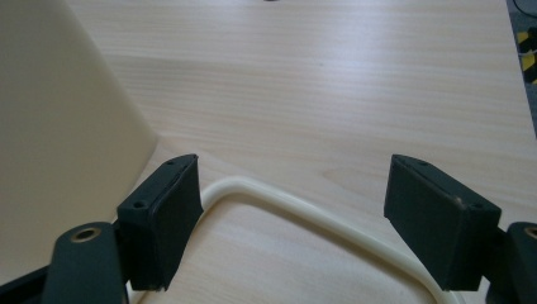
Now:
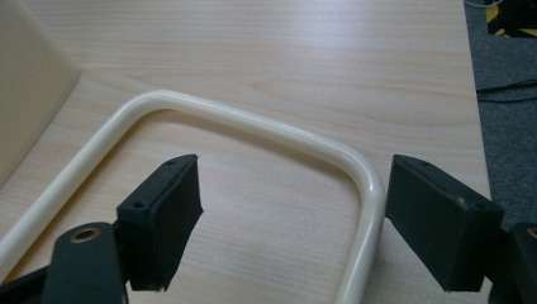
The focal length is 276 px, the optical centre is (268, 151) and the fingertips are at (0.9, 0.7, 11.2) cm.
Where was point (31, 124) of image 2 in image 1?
[117, 192]
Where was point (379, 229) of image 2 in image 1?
out of view
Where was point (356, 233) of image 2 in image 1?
out of view
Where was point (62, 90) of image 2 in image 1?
[143, 158]
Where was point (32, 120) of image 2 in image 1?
[119, 189]
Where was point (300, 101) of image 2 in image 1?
[369, 197]
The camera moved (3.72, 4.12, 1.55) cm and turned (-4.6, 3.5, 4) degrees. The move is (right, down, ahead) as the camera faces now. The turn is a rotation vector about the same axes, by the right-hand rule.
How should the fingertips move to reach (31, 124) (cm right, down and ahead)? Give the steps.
In image 1: (117, 192)
Lens distortion: small
Corrected for the turn = (117, 192) rotated by (4.6, -3.5, -4) degrees = (99, 182)
Shift in x = 99 - 31 = 68 px
Pixels from centre = 99 - 268 = -169 px
Depth = (focal length × move right - pixels from centre × move ahead) / shift = (276 × 3.72 - (-169) × 1.55) / 68 = (1026.72 - (-261.95)) / 68 = 1288.67 / 68 = 19.0 cm
Right of the camera ≈ -16.5 cm
Down from the camera ≈ -1.9 cm
Offset = (right, down, depth) - fingertips = (-16.5, -1.9, 19.0) - (0.9, 0.7, 11.2) = (-17.4, -2.6, 7.8) cm
Is that point where the fingertips would close? no
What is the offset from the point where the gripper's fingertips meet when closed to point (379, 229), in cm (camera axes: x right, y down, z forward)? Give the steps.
In image 1: out of view, so can't triangulate
Estimated depth ≈ 12.1 cm
Right of the camera = (x - centre x) × depth / focal length = (379 - 268) × 12.1 / 276 = 4.9 cm
Down from the camera = (y - centre y) × depth / focal length = (229 - 151) × 12.1 / 276 = 3.4 cm
Offset = (right, down, depth) - fingertips = (4.9, 3.4, 12.1) - (0.9, 0.7, 11.2) = (4.0, 2.7, 0.9) cm
Is that point where the fingertips would close? no
